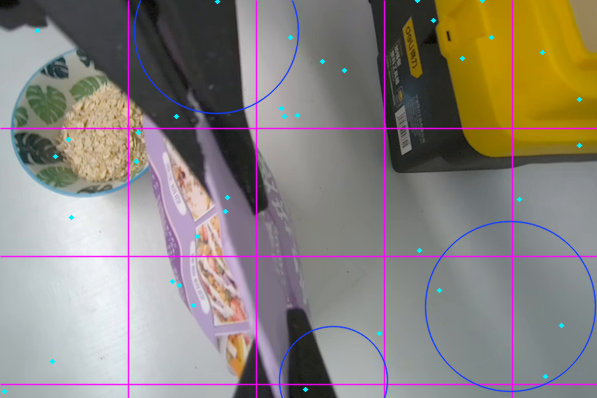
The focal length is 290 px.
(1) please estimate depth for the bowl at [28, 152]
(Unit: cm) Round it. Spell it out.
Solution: twenty-three centimetres
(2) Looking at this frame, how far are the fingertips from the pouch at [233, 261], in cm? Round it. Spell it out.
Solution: four centimetres
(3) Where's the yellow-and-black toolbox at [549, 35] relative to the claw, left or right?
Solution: right
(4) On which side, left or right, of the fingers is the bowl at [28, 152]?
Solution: left
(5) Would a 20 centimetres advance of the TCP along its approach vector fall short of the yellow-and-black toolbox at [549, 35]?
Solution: nope
